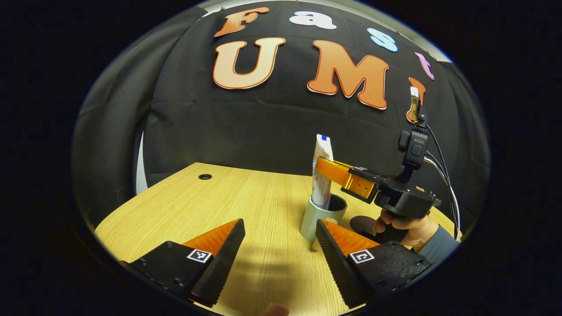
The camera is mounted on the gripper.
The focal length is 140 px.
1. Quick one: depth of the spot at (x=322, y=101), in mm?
From the viewpoint of this photo, the spot at (x=322, y=101) is 501 mm away.
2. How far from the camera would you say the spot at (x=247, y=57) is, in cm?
The distance from the camera to the spot at (x=247, y=57) is 42.4 cm.
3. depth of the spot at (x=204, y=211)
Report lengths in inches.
Along the camera's viewing axis, the spot at (x=204, y=211) is 12.4 in out.
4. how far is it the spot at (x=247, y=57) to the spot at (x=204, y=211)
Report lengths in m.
The segment joining the spot at (x=247, y=57) and the spot at (x=204, y=211) has a length of 0.660 m.
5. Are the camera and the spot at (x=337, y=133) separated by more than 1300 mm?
nope
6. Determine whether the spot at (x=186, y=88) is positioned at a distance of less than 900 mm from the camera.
yep
